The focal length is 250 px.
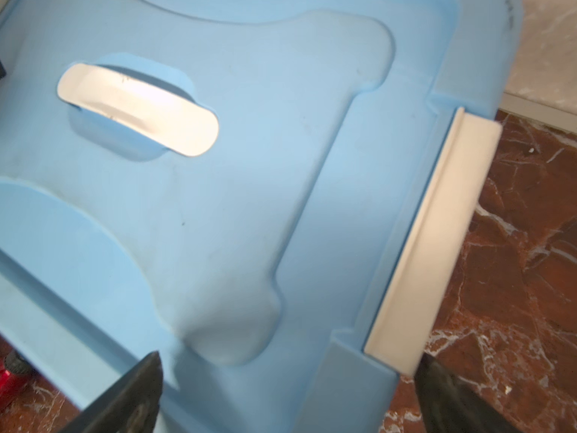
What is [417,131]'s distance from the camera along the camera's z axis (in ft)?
0.343

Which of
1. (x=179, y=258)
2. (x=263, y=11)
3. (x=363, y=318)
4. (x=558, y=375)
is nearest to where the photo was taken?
(x=363, y=318)

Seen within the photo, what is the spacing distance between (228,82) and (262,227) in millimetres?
73

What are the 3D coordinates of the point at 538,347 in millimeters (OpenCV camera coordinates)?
(220, 108, 226)

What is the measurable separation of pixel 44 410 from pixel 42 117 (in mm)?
337

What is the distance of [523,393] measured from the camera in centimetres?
22.0

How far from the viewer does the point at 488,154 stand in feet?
0.303

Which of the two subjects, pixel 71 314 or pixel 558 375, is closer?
pixel 71 314

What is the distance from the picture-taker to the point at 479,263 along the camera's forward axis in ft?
0.817

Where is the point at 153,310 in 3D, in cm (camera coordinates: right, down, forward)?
(-5.9, 3.9, 11.0)

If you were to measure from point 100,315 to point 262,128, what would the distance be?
0.359 ft

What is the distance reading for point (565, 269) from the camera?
0.236 meters

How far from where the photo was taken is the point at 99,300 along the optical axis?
0.116 m

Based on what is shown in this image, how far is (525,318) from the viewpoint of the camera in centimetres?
23.2

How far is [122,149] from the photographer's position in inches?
5.24

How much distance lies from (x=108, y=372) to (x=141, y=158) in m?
0.091

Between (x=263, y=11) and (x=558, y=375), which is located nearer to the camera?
(x=263, y=11)

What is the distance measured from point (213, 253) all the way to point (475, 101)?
11.8 centimetres

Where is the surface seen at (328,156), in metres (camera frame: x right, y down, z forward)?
(0.017, -0.024, 0.111)

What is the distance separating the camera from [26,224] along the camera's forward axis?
0.438 feet

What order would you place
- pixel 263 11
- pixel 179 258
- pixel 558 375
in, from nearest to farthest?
pixel 179 258
pixel 263 11
pixel 558 375

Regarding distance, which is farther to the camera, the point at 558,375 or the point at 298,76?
the point at 558,375

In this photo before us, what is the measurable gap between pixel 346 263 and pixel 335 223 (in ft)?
0.051
